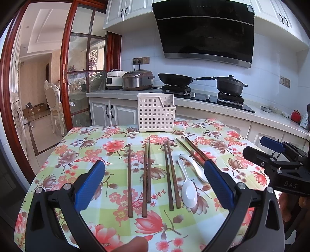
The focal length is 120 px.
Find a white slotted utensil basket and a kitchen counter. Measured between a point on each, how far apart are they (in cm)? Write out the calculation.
White slotted utensil basket: at (155, 113), depth ≈ 44.7 cm
Kitchen counter: at (223, 110), depth ≈ 58.6 cm
Offset in the image plane ≈ 38.4 cm
Depth offset = 58.6 − 44.7 = 13.9 cm
Total distance = √(offset in the image plane² + depth offset²) = √(38.4² + 13.9²) = 40.8 cm
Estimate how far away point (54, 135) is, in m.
1.834
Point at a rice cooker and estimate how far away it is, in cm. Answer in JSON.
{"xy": [137, 81], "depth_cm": 107.5}
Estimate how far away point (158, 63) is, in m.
1.260
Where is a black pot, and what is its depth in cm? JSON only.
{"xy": [231, 86], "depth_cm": 69.0}
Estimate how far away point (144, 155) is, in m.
0.340
